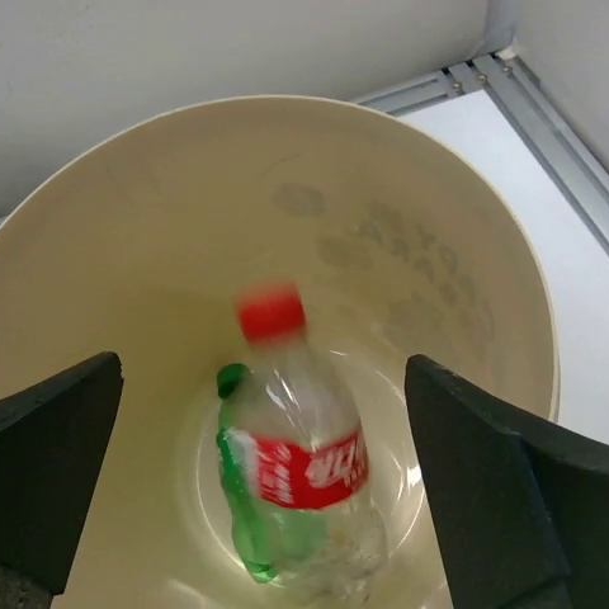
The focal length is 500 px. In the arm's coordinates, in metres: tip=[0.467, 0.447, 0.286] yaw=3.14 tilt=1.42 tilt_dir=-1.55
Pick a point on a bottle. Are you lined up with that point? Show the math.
Bottle: at (310, 536)
Where the gripper would land if it went straight down: (303, 450)
Error right in the picture ≈ -0.001 m
Error up in the picture ≈ -0.034 m
Picture right, in the arm's axes = (cos(yaw), sin(yaw)) = (cos(3.14), sin(3.14)) = (-1.000, 0.002)
Picture up, in the arm's axes = (-sin(yaw), cos(yaw)) = (-0.002, -1.000)
Move = error right × picture right + error up × picture up = -0.001 × (-1.000, 0.002) + (-0.034) × (-0.002, -1.000) = (0.001, 0.034) m
New position = tip + move = (0.467, 0.447) + (0.001, 0.034) = (0.468, 0.481) m
Distance to move = √(0.001² + 0.034²) = 0.034 m
Lined up (within 0.02 m)? 0.034 ≥ 0.02, so no
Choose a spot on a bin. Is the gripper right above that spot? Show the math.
Bin: at (220, 197)
Where the gripper would land if it went straight down: (303, 450)
Error right in the picture ≈ -0.040 m
Error up in the picture ≈ 0.134 m
Picture right, in the arm's axes = (cos(yaw), sin(yaw)) = (cos(3.14), sin(3.14)) = (-1.000, 0.002)
Picture up, in the arm's axes = (-sin(yaw), cos(yaw)) = (-0.002, -1.000)
Move = error right × picture right + error up × picture up = -0.040 × (-1.000, 0.002) + 0.134 × (-0.002, -1.000) = (0.040, -0.134) m
New position = tip + move = (0.467, 0.447) + (0.040, -0.134) = (0.507, 0.313) m
Distance to move = √(0.040² + (-0.134)²) = 0.140 m
Lined up (within 0.02 m)? 0.140 ≥ 0.02, so no
